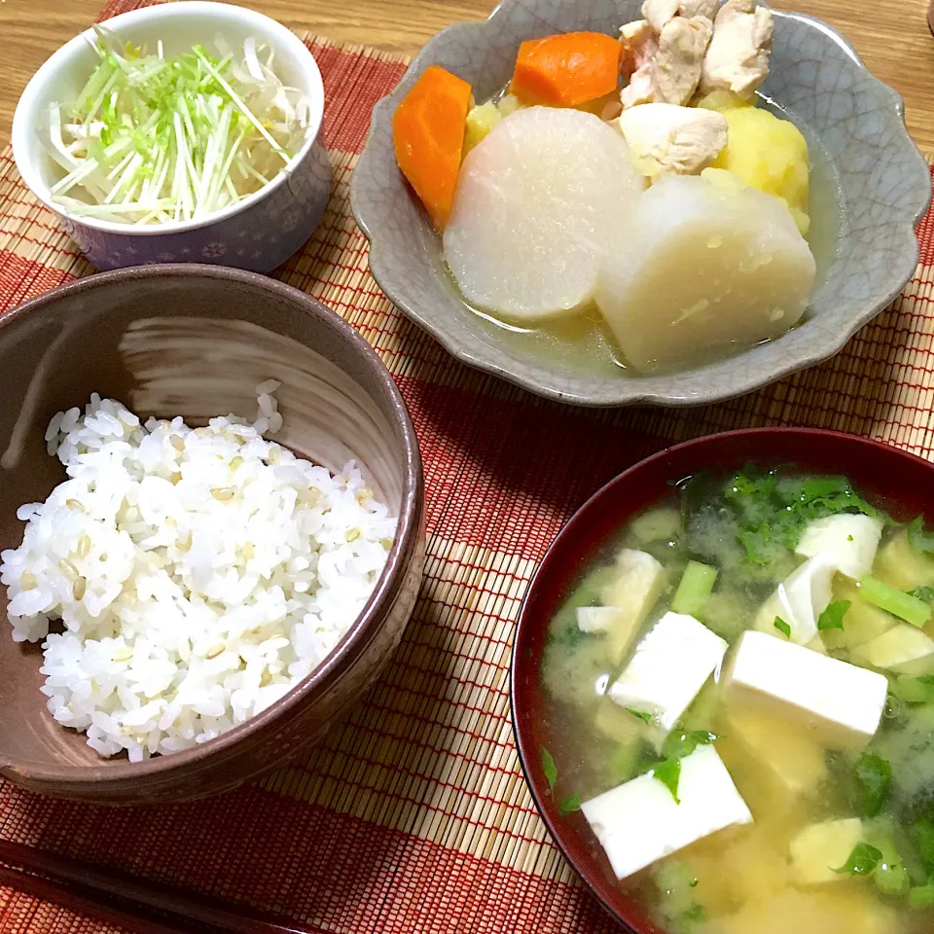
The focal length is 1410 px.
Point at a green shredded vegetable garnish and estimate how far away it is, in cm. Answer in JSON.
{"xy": [172, 133], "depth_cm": 42.8}
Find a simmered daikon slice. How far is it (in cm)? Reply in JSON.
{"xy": [539, 212], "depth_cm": 40.2}
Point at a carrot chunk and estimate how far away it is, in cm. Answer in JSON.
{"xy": [433, 137], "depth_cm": 40.4}
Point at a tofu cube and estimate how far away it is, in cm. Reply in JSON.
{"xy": [661, 818], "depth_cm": 32.7}
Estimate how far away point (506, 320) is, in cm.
40.8
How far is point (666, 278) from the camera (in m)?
0.379
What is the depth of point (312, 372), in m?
0.368
